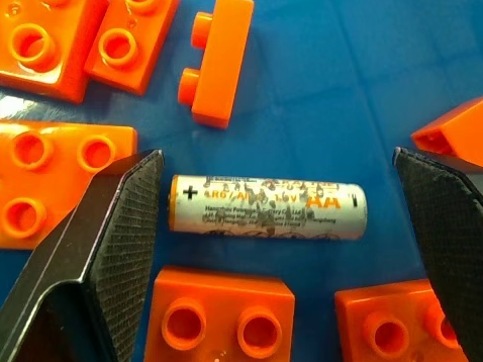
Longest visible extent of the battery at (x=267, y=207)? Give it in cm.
5 cm

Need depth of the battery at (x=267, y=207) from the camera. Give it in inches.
4 in

